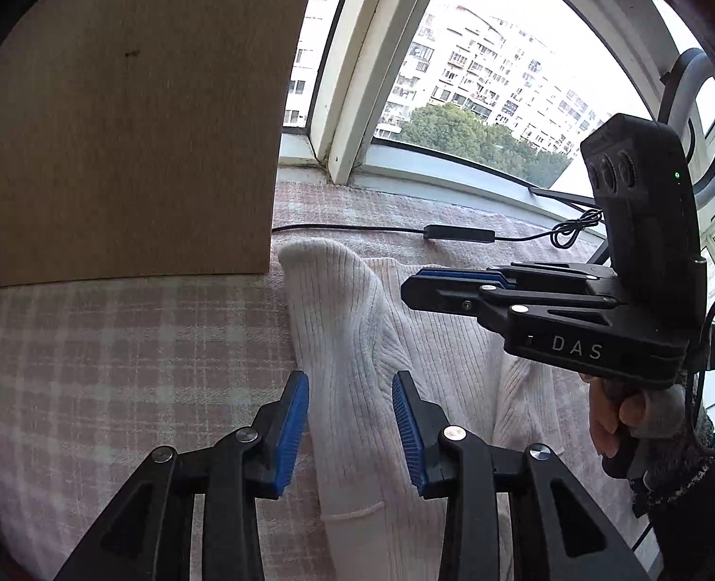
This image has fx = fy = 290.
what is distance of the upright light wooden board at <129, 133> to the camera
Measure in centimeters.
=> 7.9 centimeters
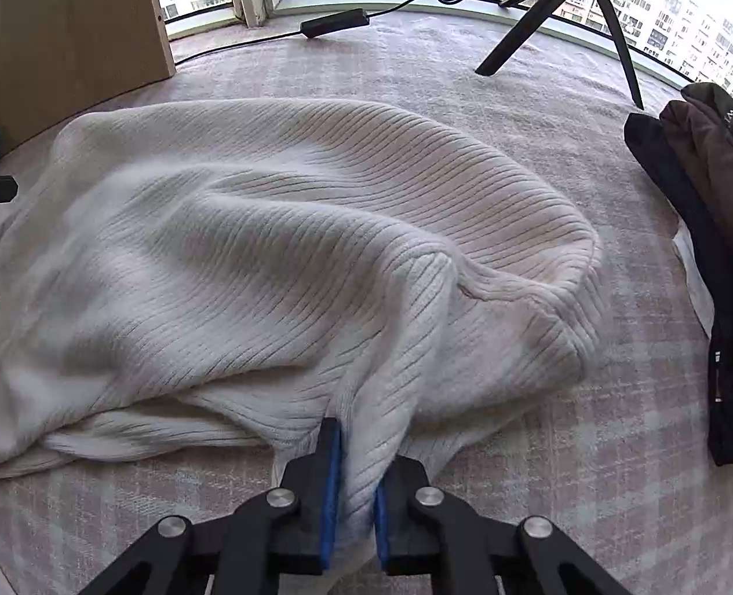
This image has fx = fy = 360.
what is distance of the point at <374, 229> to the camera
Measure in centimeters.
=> 12.4 centimeters
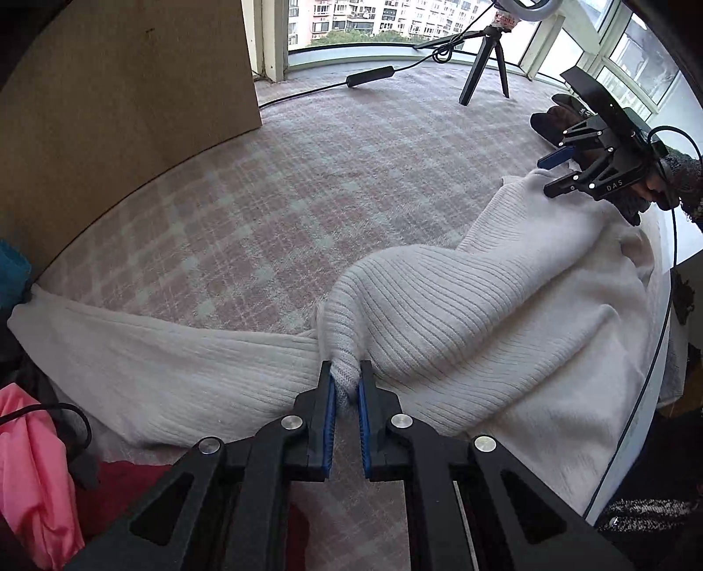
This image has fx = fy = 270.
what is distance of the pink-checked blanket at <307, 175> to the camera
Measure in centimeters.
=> 19.9 centimeters
